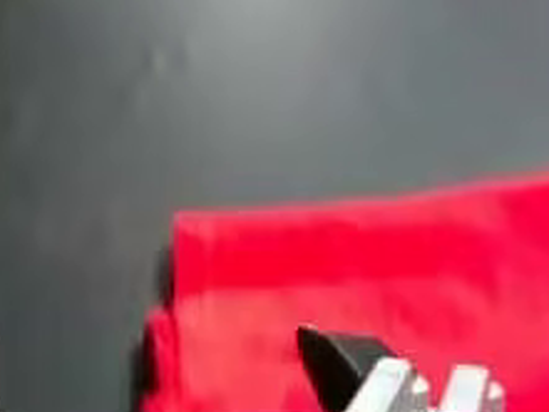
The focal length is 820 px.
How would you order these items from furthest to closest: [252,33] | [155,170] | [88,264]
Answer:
[252,33] → [155,170] → [88,264]

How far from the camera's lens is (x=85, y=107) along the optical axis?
425 mm

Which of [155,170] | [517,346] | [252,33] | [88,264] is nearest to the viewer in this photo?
[517,346]

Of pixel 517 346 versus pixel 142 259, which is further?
pixel 142 259

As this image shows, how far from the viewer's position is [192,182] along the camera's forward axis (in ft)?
1.266

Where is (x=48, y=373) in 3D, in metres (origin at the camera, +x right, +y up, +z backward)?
(-0.086, -0.064, -0.304)

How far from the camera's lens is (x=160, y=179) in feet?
1.262

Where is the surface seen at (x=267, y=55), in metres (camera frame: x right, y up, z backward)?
(-0.006, 0.085, -0.464)

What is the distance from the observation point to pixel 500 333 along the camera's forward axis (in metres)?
0.311

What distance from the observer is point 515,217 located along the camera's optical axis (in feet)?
1.131

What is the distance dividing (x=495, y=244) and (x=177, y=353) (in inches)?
5.14

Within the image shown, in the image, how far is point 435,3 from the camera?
502 mm

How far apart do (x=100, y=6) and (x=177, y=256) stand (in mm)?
237

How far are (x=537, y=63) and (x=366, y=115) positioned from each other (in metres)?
0.102

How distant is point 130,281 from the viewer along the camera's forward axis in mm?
339

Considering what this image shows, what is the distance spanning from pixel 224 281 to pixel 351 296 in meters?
0.048

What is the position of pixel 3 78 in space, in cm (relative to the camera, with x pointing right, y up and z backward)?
(-15.4, 7.3, -44.5)

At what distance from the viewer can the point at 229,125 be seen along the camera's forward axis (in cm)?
41.7

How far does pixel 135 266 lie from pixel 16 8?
0.797ft

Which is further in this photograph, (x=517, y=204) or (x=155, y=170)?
(x=155, y=170)

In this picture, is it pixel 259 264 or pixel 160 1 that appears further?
pixel 160 1

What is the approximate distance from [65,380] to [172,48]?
229mm

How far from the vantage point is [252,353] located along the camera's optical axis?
297mm
